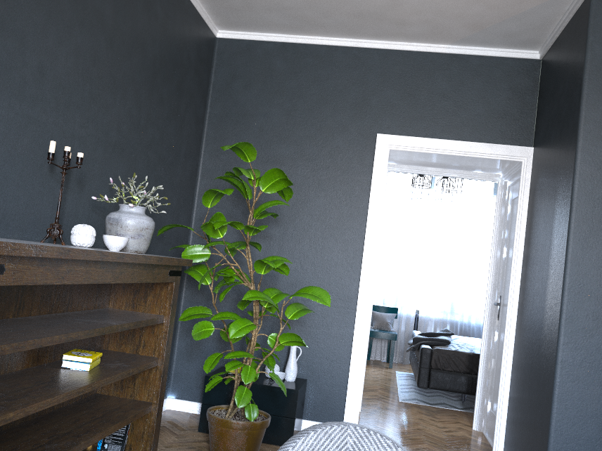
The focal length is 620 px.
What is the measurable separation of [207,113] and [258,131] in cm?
44

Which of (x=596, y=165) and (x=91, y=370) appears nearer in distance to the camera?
(x=91, y=370)

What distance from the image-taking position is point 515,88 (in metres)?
4.65

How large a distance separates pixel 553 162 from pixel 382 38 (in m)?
1.63

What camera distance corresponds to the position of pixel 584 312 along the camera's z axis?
133 inches

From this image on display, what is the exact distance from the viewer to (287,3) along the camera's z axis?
4320 mm

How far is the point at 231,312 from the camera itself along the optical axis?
375 cm

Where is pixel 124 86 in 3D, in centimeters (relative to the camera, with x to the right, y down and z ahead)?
(-98, -78, 346)

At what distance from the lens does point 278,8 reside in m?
4.41

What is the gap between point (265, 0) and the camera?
4.30 m

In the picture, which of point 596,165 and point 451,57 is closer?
point 596,165

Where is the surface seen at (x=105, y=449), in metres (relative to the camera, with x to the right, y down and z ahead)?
(-1.03, 1.19, 3.28)

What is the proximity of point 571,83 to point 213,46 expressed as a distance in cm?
267

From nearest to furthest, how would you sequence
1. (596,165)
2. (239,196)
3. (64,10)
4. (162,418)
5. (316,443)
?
(316,443)
(64,10)
(596,165)
(162,418)
(239,196)

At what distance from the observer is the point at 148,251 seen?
408 centimetres

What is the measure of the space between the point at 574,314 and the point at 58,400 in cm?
262

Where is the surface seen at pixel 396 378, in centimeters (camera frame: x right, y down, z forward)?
(116, 186, 758)

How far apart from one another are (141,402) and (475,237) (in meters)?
6.60

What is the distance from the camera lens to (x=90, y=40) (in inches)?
119

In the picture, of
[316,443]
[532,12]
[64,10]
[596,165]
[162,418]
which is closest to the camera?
[316,443]

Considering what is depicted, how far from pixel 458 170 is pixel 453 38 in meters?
1.35

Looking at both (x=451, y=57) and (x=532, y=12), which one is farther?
(x=451, y=57)

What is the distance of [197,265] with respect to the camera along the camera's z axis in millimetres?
4065
